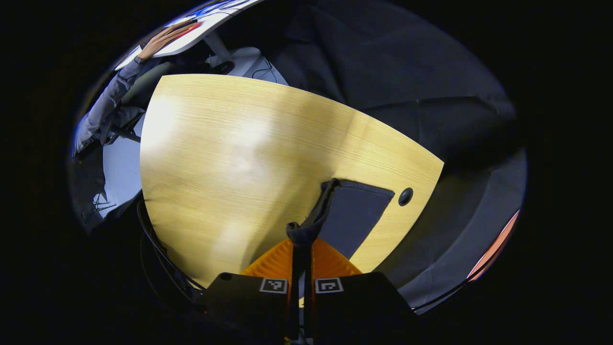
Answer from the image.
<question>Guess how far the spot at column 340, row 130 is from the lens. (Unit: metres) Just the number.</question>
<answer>0.159</answer>
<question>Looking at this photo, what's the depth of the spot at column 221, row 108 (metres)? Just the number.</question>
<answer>0.121</answer>
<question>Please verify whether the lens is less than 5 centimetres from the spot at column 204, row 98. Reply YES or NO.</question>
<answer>NO</answer>
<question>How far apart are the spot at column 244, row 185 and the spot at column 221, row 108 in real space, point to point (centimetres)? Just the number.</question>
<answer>9.7</answer>
